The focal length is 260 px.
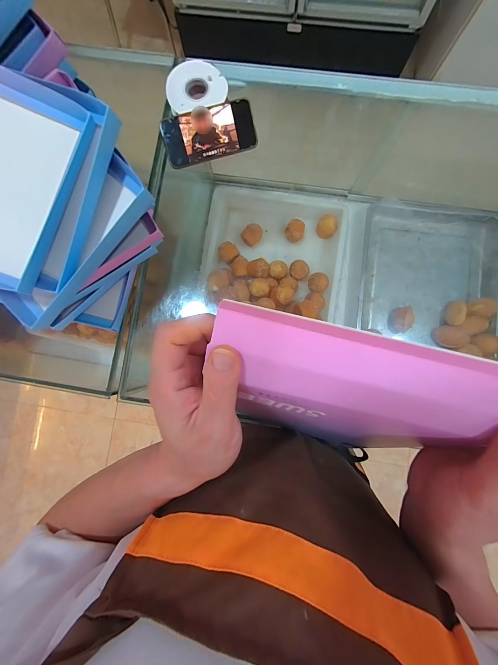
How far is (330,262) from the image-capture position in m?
0.81

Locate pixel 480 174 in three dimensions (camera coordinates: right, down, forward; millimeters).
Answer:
(858, -584, 978)

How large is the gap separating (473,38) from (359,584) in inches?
80.45

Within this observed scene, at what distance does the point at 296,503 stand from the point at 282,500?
0.01 m

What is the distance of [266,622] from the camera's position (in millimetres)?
158

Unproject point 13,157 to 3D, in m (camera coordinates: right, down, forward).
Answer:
(-0.344, -0.256, 0.387)

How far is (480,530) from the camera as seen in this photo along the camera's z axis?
0.19 m

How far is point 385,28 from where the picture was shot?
121.9 cm

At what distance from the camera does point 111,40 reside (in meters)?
1.81

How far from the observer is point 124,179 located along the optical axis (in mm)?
345

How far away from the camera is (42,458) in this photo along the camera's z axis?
1445 millimetres

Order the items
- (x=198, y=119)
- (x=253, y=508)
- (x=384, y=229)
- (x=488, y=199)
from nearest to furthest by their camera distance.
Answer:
1. (x=253, y=508)
2. (x=198, y=119)
3. (x=384, y=229)
4. (x=488, y=199)

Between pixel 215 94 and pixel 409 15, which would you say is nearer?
pixel 215 94

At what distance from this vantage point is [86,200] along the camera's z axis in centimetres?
31.7

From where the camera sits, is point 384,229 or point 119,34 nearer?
point 384,229

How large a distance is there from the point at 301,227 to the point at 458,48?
4.616 ft

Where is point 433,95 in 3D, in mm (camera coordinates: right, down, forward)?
(341, -438, 489)

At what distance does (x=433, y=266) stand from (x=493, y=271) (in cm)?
14.5

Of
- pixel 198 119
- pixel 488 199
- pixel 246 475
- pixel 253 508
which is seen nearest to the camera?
pixel 253 508

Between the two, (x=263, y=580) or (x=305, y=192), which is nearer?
(x=263, y=580)

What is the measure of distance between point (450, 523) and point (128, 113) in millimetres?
1945

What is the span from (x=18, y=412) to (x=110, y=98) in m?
1.72

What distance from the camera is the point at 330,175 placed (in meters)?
1.39
